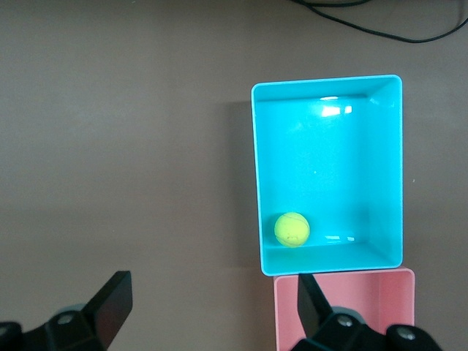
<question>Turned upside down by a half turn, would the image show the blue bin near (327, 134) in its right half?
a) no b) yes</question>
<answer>a</answer>
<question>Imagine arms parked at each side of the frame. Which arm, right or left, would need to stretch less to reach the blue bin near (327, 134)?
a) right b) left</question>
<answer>a</answer>
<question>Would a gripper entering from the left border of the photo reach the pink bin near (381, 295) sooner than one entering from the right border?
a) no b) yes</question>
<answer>a</answer>
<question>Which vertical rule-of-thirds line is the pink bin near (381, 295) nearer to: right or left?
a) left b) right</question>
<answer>b</answer>
